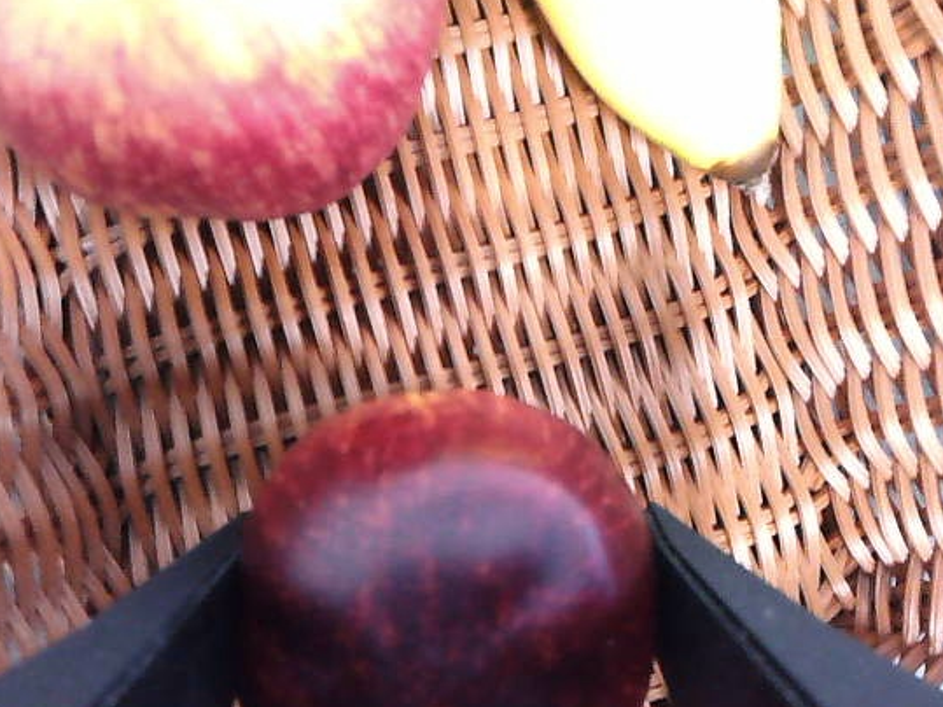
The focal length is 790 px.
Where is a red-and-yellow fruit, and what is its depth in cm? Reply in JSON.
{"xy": [177, 41], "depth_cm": 8.9}
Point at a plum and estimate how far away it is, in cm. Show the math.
Location: (448, 587)
Endpoints: (242, 574), (653, 574)
Apparent span = 653 − 242 = 411 px
Actual span ≈ 5.2 cm
Depth = focal length × actual span ÷ apparent span = 790 × 5.2 ÷ 411 = 10.0 cm
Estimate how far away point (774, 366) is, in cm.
16.0
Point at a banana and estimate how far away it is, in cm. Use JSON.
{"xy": [660, 25], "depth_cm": 12.8}
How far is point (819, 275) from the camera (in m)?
0.150
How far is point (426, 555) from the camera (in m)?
0.093
